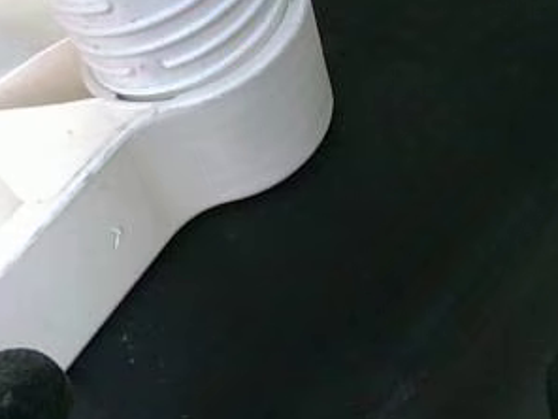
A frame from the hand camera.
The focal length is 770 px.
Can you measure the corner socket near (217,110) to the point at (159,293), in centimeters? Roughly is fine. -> Looks like 5 cm.
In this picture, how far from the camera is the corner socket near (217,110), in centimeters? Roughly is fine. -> Maybe 19 cm.
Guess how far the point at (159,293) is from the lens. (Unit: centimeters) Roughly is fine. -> The point at (159,293) sits about 21 cm away.
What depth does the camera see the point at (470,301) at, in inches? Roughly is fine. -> Looks like 7 in.
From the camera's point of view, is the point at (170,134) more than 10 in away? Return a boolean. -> false
